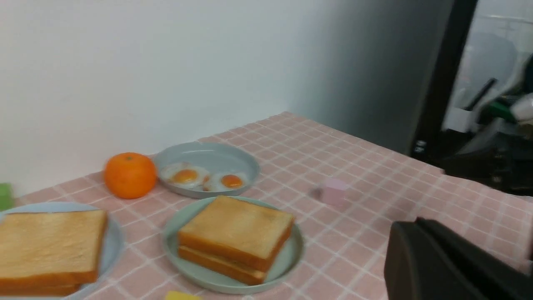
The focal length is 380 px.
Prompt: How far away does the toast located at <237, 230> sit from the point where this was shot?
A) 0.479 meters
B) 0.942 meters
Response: A)

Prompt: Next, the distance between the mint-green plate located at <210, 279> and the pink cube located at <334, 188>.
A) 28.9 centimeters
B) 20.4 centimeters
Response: A)

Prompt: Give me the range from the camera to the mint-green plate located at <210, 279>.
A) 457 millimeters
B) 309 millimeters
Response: A)

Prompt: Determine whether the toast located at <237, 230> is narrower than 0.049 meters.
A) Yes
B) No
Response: B)

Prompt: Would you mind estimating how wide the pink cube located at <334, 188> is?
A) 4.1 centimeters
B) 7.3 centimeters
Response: A)

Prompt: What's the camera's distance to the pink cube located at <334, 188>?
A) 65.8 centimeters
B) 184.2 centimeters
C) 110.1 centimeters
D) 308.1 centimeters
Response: A)

